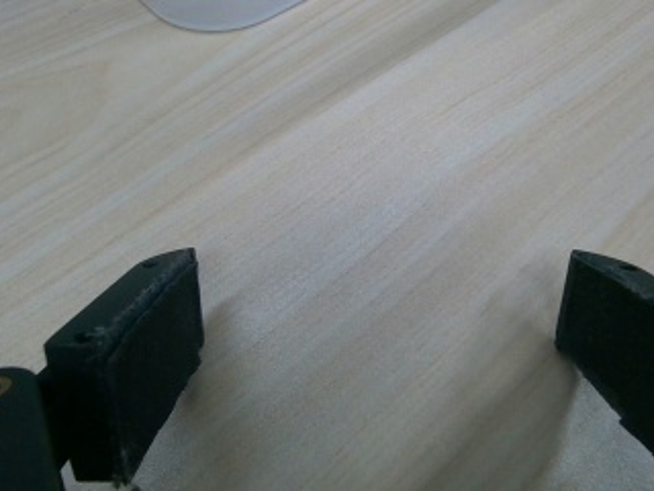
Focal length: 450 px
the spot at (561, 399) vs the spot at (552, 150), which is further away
the spot at (552, 150)
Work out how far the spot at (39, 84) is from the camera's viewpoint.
approximately 15.2 cm
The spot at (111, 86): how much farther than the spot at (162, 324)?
approximately 7.4 cm
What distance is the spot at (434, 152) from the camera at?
approximately 13.5 cm
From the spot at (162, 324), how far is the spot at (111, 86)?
approximately 10.9 cm
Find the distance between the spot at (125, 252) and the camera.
approximately 12.4 cm
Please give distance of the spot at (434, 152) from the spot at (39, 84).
approximately 13.3 cm
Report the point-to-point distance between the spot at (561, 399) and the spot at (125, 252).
approximately 11.8 cm
